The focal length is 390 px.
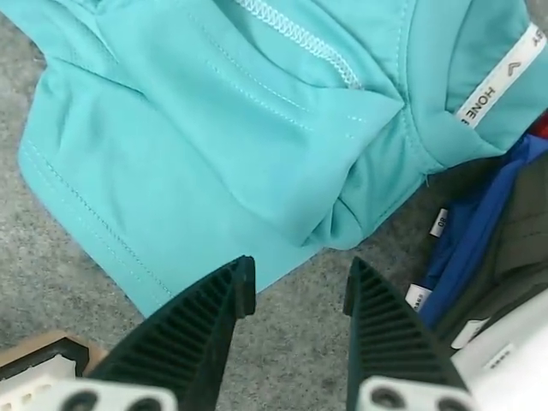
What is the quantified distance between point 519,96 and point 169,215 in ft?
0.521

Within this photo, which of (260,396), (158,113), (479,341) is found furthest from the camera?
(260,396)

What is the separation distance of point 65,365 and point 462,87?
0.222 metres

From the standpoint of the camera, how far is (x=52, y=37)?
0.152 meters

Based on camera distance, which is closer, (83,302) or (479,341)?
(479,341)

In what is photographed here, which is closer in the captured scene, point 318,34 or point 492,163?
point 318,34

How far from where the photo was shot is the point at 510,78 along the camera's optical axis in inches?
6.17

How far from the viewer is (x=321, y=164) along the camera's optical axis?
0.508ft

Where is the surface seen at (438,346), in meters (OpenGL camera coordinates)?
(0.036, -0.032, -0.090)

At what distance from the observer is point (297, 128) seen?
6.27 inches

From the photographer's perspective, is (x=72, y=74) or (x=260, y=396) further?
(x=260, y=396)

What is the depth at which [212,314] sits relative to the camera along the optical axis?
103mm

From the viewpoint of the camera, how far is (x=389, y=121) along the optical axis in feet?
0.521

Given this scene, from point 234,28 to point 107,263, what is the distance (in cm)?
12.0

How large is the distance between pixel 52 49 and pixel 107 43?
2.3cm

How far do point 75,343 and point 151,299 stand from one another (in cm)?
4.6

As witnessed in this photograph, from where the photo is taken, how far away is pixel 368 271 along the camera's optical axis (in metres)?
0.123

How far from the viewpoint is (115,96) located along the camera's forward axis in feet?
0.536

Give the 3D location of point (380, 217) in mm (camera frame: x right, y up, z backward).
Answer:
(45, -5, -176)

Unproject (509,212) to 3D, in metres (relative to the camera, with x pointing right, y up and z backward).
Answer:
(0.089, -0.003, -0.151)

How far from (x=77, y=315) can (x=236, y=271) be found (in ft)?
0.377

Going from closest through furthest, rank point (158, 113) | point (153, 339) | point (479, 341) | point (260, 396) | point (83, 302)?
point (153, 339), point (479, 341), point (158, 113), point (83, 302), point (260, 396)

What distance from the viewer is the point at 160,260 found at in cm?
18.6
